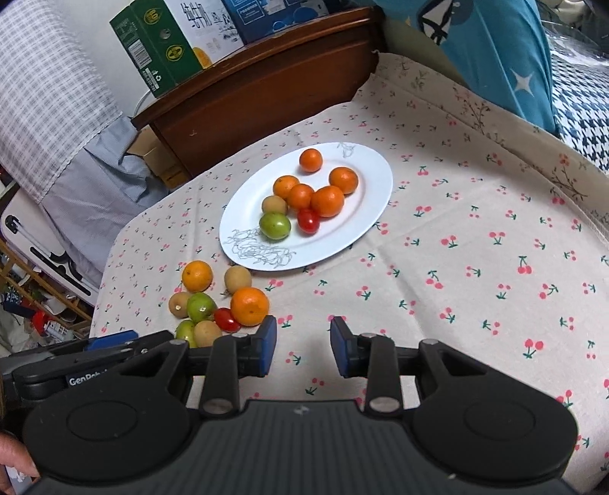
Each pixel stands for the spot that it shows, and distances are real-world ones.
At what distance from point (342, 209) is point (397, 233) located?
66 mm

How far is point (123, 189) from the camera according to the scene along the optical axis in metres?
0.623

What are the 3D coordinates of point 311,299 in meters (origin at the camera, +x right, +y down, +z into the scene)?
(0.009, 0.036, 0.232)

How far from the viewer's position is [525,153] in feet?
0.620

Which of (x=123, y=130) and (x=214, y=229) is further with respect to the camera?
(x=123, y=130)

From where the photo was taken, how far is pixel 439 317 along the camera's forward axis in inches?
7.00

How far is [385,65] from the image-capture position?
368mm

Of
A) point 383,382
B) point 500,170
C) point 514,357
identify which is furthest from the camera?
point 500,170

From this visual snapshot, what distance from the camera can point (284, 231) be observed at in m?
0.277

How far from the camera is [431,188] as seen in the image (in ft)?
0.847

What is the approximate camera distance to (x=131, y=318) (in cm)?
31.8

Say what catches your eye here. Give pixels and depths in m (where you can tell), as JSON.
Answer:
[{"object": "floor", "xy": [11, 331]}, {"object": "white plate", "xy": [342, 236], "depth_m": 0.250}]

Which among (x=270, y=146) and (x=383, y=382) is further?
(x=270, y=146)

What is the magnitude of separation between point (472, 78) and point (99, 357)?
37.7cm

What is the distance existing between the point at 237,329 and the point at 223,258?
10.4 cm

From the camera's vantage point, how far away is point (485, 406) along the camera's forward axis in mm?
49

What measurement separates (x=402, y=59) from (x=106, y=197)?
0.720 m

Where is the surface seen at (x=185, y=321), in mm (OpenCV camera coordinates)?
(-111, 63, 253)
